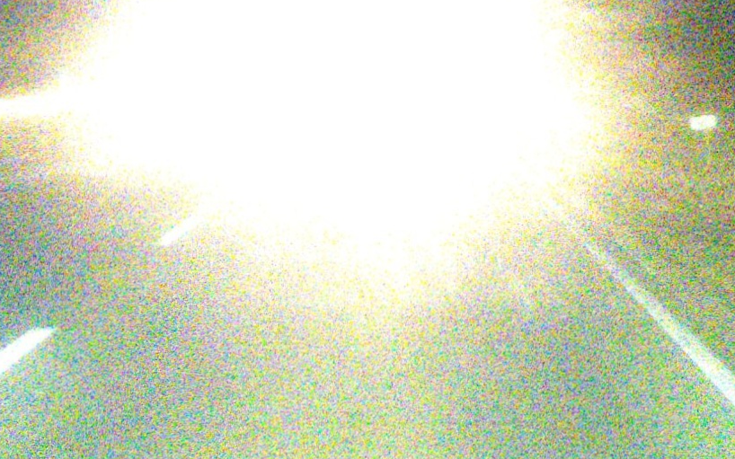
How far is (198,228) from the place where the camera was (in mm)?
26271

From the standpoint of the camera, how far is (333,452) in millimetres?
11866

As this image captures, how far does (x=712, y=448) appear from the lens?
12083 mm

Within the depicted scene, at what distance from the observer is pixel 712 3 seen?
62.7 metres

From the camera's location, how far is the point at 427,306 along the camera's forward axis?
1862cm

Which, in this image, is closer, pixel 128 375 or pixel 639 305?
pixel 128 375

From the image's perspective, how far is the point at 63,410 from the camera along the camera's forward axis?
12885 millimetres

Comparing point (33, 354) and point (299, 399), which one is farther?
point (33, 354)

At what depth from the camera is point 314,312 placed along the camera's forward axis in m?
18.7

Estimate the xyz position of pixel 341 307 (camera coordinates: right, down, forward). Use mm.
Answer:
(-157, 477, 18915)

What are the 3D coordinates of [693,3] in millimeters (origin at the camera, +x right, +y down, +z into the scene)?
(6722, -4631, 63227)

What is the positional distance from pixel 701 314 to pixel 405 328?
7.05ft

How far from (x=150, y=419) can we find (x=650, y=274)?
9064 millimetres

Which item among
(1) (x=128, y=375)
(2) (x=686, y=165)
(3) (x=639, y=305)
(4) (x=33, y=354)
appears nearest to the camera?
(1) (x=128, y=375)

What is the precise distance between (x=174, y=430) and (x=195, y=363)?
2.54 meters

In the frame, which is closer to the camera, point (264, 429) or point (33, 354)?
point (264, 429)

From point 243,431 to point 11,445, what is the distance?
1053 millimetres

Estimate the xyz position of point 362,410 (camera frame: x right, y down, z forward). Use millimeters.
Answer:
(-20, 765, 13169)

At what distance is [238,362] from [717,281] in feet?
16.8

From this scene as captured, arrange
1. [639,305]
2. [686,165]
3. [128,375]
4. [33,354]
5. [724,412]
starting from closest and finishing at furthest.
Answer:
1. [724,412]
2. [128,375]
3. [33,354]
4. [639,305]
5. [686,165]

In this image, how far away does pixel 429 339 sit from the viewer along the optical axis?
54.3 ft

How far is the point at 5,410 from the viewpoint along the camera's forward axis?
1299cm

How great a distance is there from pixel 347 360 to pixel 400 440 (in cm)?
334
